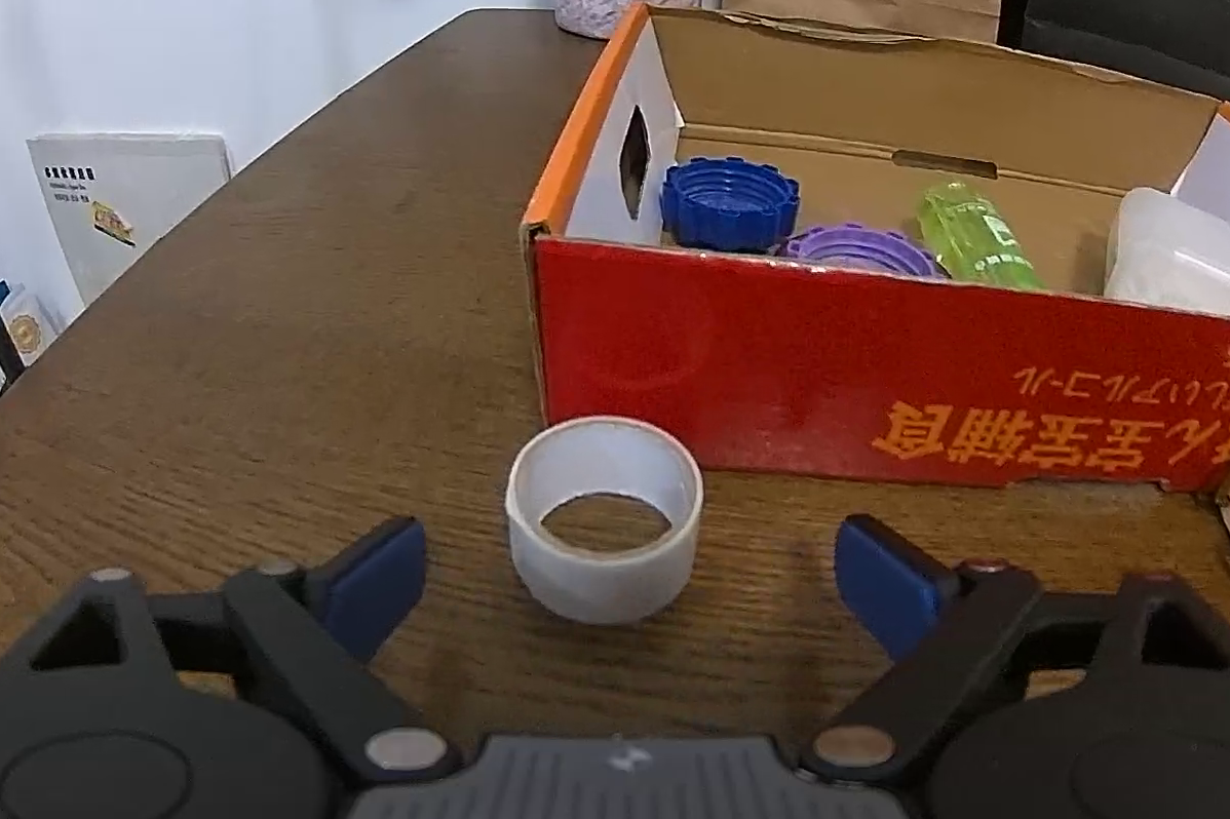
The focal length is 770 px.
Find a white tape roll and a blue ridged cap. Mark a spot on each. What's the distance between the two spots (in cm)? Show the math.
White tape roll: at (585, 457), depth ≈ 19.2 cm
Blue ridged cap: at (717, 201), depth ≈ 29.1 cm
Offset across the image ≈ 9.3 cm
Depth offset = 29.1 − 19.2 = 9.9 cm
Total distance = √(offset across the image² + depth offset²) = √(9.3² + 9.9²) = 13.6 cm
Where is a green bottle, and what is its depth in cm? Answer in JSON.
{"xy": [973, 243], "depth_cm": 25.6}
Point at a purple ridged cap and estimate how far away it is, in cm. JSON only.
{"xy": [847, 243], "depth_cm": 26.4}
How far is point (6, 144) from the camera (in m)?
0.88
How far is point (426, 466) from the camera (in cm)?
21.1
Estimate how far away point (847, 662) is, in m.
0.16
